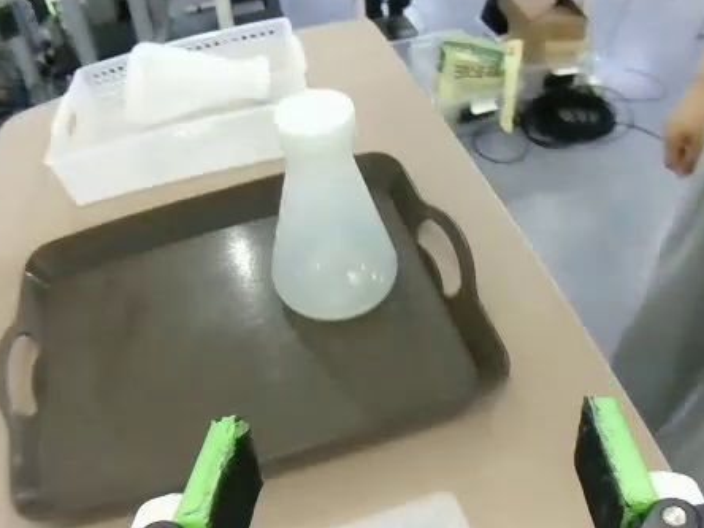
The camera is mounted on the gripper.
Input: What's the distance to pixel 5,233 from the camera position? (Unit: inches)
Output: 23.0
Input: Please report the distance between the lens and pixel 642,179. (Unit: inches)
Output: 72.6
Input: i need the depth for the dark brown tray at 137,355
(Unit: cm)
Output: 45.4
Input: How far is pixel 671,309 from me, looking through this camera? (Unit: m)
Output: 0.670
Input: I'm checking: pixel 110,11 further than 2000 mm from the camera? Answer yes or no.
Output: Yes.
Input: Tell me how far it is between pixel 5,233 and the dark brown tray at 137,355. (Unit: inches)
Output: 11.1
